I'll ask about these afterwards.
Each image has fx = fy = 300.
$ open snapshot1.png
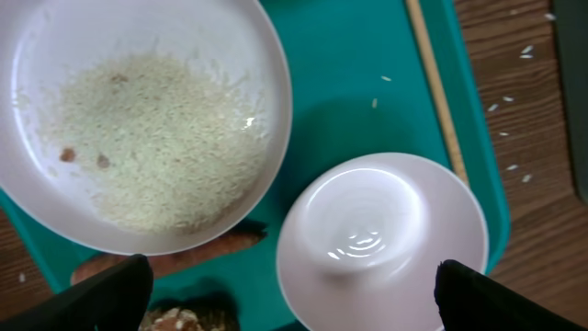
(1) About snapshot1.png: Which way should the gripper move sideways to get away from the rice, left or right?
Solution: right
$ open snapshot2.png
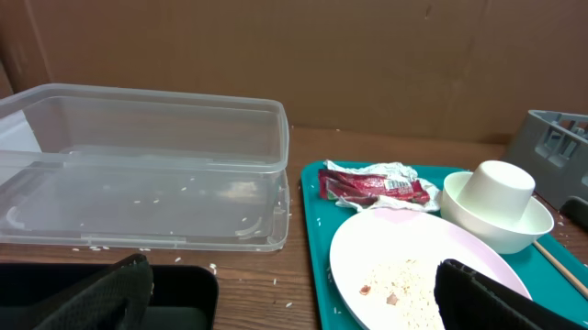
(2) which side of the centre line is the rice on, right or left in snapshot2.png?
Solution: right
